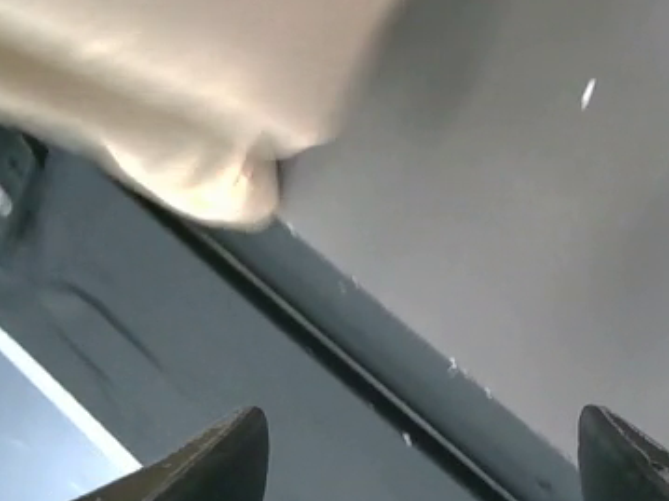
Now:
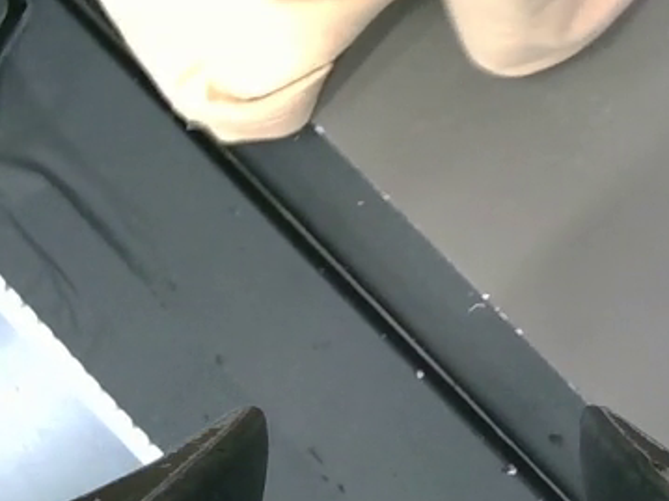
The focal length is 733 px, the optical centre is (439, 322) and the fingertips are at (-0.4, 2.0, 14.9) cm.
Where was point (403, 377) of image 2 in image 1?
[394, 441]
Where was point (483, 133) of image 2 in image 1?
[431, 211]
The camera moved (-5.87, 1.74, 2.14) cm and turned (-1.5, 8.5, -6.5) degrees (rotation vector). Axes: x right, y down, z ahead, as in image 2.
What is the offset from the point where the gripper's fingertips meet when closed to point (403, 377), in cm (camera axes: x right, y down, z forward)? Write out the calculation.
Match in image 1: (394, 441)
Lens distortion: small
With the camera's turn undone = (394, 441) rotated by (1.5, -8.5, 6.5) degrees = (271, 412)
Parallax in x = 271 − 403 = -132 px
Pixels from centre = 271 − 439 = -168 px
Depth = (focal length × move right − pixels from centre × move ahead) ÷ parallax = (733 × (-5.87) − (-168) × 2.14) ÷ (-132) = (-4302.71 − (-359.52)) ÷ (-132) = -3943.19 ÷ (-132) = 29.9 cm
Right of the camera = (x − centre x) × depth ÷ focal length = (403 − 439) × 29.9 ÷ 733 = -1.5 cm
Down from the camera = (y − centre y) × depth ÷ focal length = (377 − 322) × 29.9 ÷ 733 = 2.2 cm
Offset = (right, down, depth) − fingertips = (-1.5, 2.2, 29.9) − (-0.4, 2.0, 14.9) = (-1.1, 0.2, 15.0) cm
If I closed now, would that point be between the fingertips? no
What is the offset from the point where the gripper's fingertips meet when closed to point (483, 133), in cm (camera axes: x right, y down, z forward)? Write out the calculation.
Match in image 1: (431, 211)
Lens distortion: small
With the camera's turn undone = (431, 211) rotated by (1.5, -8.5, 6.5) degrees = (335, 183)
Parallax in x = 335 − 483 = -148 px
Pixels from centre = 335 − 439 = -104 px
Depth = (focal length × move right − pixels from centre × move ahead) ÷ parallax = (733 × (-5.87) − (-104) × 2.14) ÷ (-148) = (-4302.71 − (-222.56)) ÷ (-148) = -4080.15 ÷ (-148) = 27.6 cm
Right of the camera = (x − centre x) × depth ÷ focal length = (483 − 439) × 27.6 ÷ 733 = 1.7 cm
Down from the camera = (y − centre y) × depth ÷ focal length = (133 − 322) × 27.6 ÷ 733 = -7.1 cm
Offset = (right, down, depth) − fingertips = (1.7, -7.1, 27.6) − (-0.4, 2.0, 14.9) = (2.1, -9.1, 12.7) cm
If I closed now, would that point be between the fingertips? no
